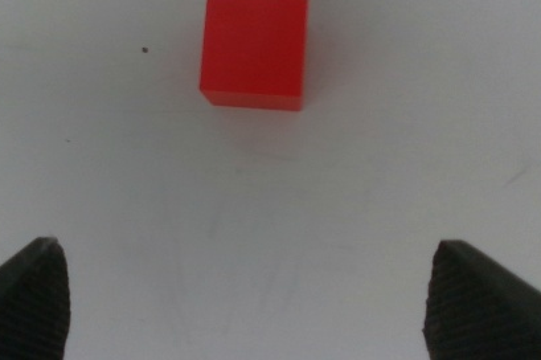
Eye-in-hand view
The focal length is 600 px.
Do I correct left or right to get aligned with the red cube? Right.
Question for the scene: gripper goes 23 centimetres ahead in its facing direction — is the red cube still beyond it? No.
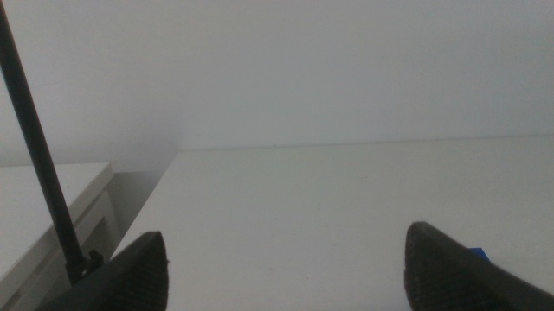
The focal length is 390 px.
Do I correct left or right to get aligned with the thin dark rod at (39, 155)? Left.
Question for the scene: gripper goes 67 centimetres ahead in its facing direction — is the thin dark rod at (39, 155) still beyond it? No.
